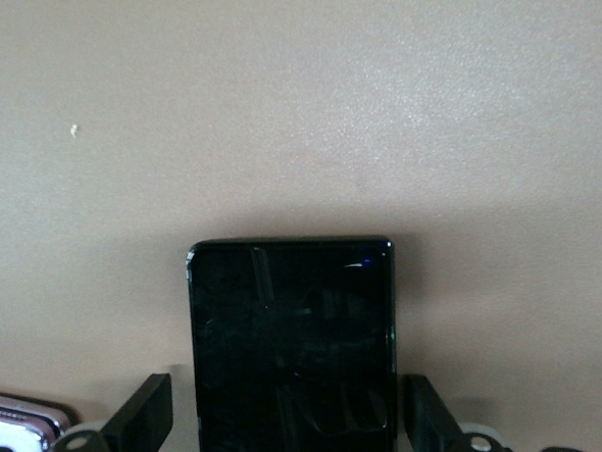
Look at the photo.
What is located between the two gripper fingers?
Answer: A glossy black rectangular slab, resembling a phone, is between the two gripper fingers.
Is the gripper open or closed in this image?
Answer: Open
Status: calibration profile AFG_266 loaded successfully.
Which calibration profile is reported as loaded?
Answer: AFG_266
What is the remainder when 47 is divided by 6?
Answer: Five
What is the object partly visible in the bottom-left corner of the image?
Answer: It is a shiny, pinkish object with rounded corners, only partly in view.
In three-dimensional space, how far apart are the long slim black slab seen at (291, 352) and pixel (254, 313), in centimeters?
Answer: About 1.7 cm
